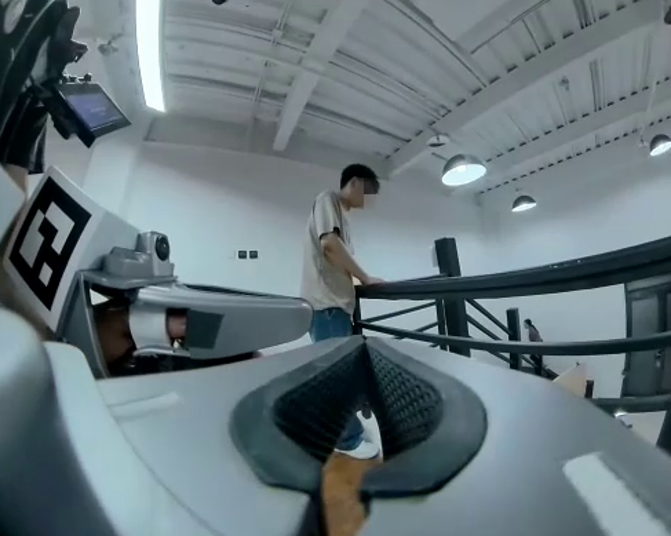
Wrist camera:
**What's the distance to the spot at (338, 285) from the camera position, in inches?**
44.3 inches

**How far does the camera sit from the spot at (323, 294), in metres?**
1.117 metres

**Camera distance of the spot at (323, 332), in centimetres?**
113.3 centimetres

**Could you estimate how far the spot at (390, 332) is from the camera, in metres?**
0.985 metres

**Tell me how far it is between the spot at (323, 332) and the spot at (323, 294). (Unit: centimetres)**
21.4 centimetres

